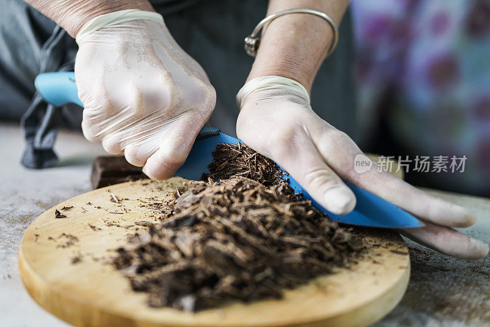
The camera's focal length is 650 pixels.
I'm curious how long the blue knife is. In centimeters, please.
31.4
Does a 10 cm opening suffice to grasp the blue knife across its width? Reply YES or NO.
YES
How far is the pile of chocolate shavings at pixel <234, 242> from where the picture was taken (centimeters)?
37.8
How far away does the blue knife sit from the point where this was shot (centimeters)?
49.9
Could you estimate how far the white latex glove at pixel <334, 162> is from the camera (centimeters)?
44.1
